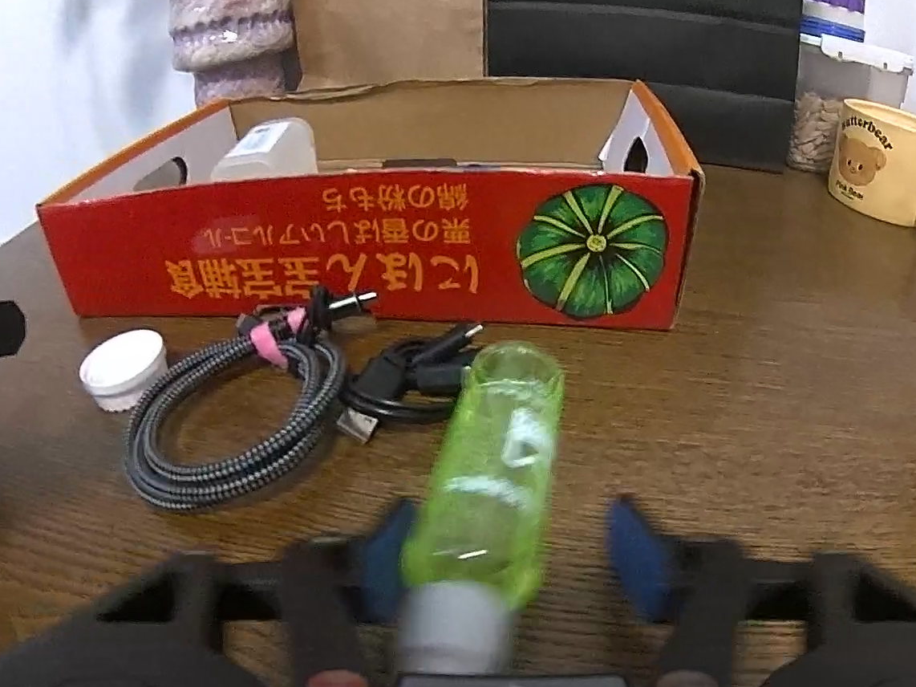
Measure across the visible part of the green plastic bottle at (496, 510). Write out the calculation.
Physical size ≈ 2.7 cm
Edges: (425, 502), (547, 516)
Size in the image = √((547 − 425)² + (516 − 502)²) = 123 px
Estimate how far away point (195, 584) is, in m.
0.07
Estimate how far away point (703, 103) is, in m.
0.43
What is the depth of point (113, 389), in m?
0.20
